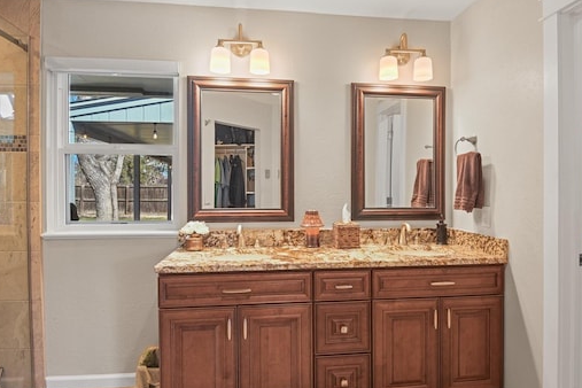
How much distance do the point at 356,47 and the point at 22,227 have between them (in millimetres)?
2461

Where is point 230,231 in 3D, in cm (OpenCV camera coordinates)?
(-40, 24, 259)

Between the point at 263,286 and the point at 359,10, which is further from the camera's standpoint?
the point at 359,10

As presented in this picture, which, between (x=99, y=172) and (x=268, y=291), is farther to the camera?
(x=99, y=172)

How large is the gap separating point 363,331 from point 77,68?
238 cm

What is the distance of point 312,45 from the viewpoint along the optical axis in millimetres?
2612

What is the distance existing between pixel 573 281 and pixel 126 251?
2524 millimetres

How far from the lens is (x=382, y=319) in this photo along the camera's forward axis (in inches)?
82.3

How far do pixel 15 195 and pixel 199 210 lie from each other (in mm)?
1095

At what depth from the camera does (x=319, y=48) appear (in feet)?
8.58

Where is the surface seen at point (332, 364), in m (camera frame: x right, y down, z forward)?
(0.22, 0.91, 2.08)

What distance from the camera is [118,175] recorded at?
2670mm

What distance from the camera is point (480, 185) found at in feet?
7.57

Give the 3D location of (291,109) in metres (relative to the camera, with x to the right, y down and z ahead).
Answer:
(0.00, -0.57, 2.60)

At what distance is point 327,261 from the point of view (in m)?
2.08

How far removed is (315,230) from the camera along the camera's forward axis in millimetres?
2509

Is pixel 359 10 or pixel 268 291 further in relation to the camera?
pixel 359 10

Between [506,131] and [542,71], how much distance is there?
1.25 feet

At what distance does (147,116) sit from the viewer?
265 centimetres

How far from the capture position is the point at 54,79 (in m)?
2.58

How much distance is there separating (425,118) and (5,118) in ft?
8.79
